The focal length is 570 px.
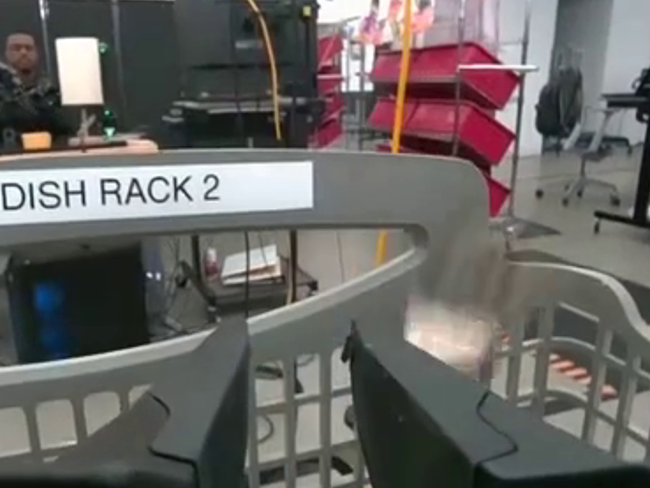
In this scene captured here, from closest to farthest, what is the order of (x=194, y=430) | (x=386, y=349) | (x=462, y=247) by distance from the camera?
(x=194, y=430), (x=386, y=349), (x=462, y=247)

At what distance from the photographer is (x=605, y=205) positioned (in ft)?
14.333

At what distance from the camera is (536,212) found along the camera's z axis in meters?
4.303

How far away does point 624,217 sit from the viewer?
3.830 m

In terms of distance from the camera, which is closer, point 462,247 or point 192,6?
point 462,247

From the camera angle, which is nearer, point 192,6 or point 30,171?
point 30,171

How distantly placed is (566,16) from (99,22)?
359.7 centimetres

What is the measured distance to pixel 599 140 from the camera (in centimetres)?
474.1

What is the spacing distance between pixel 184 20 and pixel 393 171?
2412mm

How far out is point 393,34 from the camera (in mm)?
3704

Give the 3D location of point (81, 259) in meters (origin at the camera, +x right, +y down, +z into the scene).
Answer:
(-0.878, 0.058, 1.968)

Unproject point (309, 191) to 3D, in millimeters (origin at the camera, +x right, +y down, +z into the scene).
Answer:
(-4, -13, 142)

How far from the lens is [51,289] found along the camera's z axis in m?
1.943

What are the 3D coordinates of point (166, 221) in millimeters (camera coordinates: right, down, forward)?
(-37, -5, 128)

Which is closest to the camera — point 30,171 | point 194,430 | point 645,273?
point 194,430

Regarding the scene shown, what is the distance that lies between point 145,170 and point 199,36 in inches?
94.87

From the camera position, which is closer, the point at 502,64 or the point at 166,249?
the point at 166,249

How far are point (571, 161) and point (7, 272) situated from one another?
438.0cm

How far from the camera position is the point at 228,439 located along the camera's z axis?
6.8 cm

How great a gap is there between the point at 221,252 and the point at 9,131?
113.6 cm

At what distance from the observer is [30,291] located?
191.1 cm

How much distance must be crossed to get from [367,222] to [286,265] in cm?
264.8

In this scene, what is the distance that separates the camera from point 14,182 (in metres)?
0.115
